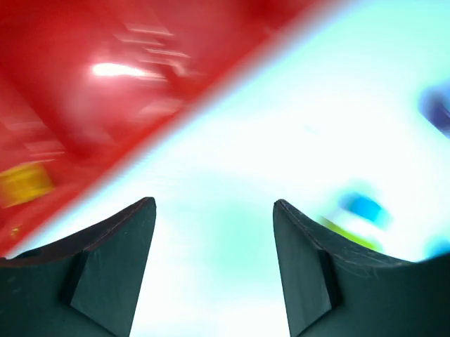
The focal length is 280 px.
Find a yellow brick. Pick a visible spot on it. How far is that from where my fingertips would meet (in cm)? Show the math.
Where the fingertips would meet: pixel (211, 204), depth ≈ 14.9 cm
Yellow brick: pixel (24, 184), depth ≈ 28.1 cm
Forward = object depth − fingertip depth = 28.1 − 14.9 = 13.2 cm
Right of the fingertips ≈ -19.9 cm
Down from the fingertips ≈ -0.4 cm
Straight-line distance = √(forward² + right² + down²) = √(13.2² + (-19.9)² + (-0.4)²) = 23.9 cm
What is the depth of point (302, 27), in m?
0.29
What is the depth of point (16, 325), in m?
0.06
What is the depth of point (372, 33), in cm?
30.5
